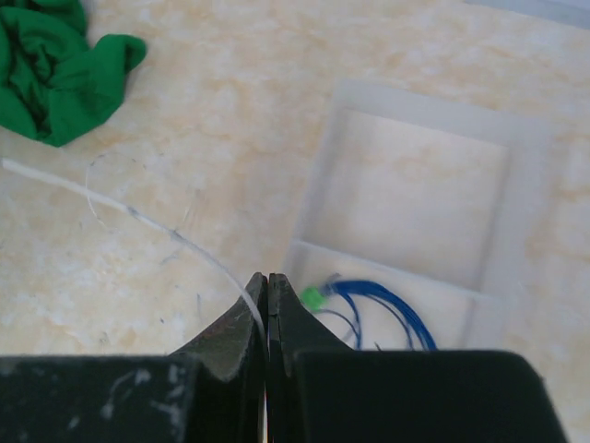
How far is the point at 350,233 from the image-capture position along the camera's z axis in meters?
0.371

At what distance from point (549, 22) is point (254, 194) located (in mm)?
328

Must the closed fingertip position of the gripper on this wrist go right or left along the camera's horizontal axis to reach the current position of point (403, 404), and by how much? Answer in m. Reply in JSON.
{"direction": "right", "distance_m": 0.018}

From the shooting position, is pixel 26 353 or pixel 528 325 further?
pixel 26 353

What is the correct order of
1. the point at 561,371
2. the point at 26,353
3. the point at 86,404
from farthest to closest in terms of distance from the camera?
1. the point at 26,353
2. the point at 561,371
3. the point at 86,404

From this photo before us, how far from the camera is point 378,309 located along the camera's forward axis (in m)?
0.356

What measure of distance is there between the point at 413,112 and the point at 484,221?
11.9 cm

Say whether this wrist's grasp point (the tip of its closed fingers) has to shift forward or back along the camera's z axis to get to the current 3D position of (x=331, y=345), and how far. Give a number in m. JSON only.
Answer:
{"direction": "back", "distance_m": 0.068}

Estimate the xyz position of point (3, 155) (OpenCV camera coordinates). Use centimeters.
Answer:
(-32.1, -7.2, 42.3)

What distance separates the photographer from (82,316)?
38.5 cm

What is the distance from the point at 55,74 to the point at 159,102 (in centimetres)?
11.3

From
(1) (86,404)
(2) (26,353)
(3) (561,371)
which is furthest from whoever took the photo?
(2) (26,353)

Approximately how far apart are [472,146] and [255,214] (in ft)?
0.696

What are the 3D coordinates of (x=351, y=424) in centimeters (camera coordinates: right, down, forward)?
(0.4, 1.5, 3.0)

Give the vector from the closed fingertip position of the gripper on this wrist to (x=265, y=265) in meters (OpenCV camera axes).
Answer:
(-0.019, 0.020, 0.227)

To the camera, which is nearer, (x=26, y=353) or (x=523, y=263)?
(x=523, y=263)

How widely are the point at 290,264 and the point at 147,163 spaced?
0.181 m

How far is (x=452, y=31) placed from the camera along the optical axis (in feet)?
1.299

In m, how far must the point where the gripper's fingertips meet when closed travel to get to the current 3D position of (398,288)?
0.235

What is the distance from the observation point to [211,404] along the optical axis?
0.041m

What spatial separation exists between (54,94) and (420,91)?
1.157 ft

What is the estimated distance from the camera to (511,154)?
1.211 feet

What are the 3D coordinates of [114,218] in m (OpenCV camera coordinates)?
(-0.184, -0.003, 0.399)

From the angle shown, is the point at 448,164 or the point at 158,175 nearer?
the point at 448,164

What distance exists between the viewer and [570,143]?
0.367 meters

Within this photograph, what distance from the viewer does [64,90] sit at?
1.256 ft

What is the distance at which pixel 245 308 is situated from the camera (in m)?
0.104
